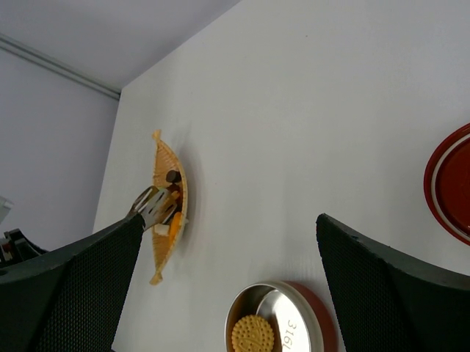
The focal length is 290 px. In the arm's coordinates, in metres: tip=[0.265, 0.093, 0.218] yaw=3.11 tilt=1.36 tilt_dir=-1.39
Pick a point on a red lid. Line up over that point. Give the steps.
Red lid: at (449, 183)
Spot straight below the gripper: (372, 257)
Offset right in the picture ≈ 0.080 m
Offset up in the picture ≈ 0.055 m
Picture right, in the arm's axes = (cos(yaw), sin(yaw)) = (cos(3.11), sin(3.11)) = (-1.000, 0.032)
Picture up, in the arm's axes = (-sin(yaw), cos(yaw)) = (-0.032, -1.000)
Move = offset right · picture right + offset up · picture up = 0.080 · (-1.000, 0.032) + 0.055 · (-0.032, -1.000) = (-0.082, -0.052) m
Target = tip + move = (0.265, 0.093) + (-0.082, -0.052) = (0.183, 0.041) m
Distance to move = √((-0.082)² + (-0.052)²) = 0.097 m
Lined up to begin with (within 0.02 m)? 0.097 ≥ 0.02, so no
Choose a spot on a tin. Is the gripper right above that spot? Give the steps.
Tin: at (294, 323)
Spot straight below the gripper: (372, 257)
Offset right in the picture ≈ -0.093 m
Offset up in the picture ≈ -0.064 m
Picture right, in the arm's axes = (cos(yaw), sin(yaw)) = (cos(3.11), sin(3.11)) = (-1.000, 0.032)
Picture up, in the arm's axes = (-sin(yaw), cos(yaw)) = (-0.032, -1.000)
Move = offset right · picture right + offset up · picture up = -0.093 · (-1.000, 0.032) + (-0.064) · (-0.032, -1.000) = (0.095, 0.061) m
Target = tip + move = (0.265, 0.093) + (0.095, 0.061) = (0.360, 0.154) m
Distance to move = √(0.095² + 0.061²) = 0.113 m
Lined up (within 0.02 m)? 0.113 ≥ 0.02, so no
